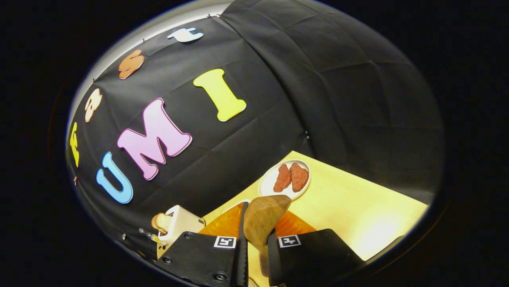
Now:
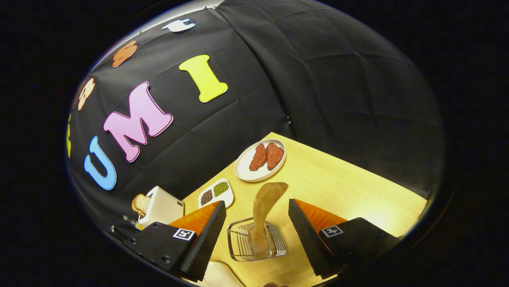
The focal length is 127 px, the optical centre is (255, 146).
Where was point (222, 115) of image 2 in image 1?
[242, 134]
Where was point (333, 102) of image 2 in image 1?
[351, 115]
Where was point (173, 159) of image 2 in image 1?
[193, 179]
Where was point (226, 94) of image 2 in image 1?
[245, 112]
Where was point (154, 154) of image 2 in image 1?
[172, 173]
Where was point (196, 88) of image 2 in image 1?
[213, 105]
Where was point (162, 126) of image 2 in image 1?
[181, 146]
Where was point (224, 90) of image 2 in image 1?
[243, 108]
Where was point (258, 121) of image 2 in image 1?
[278, 138]
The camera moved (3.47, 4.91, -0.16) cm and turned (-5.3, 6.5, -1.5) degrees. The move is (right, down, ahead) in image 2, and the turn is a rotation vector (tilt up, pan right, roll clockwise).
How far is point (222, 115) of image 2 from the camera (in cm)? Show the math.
Same point in image 1: (242, 134)
Lens distortion: too large to triangulate
Depth: about 61.9 cm
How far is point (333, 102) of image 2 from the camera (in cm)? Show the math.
Same point in image 1: (351, 115)
Lens distortion: too large to triangulate
Depth: about 54.7 cm
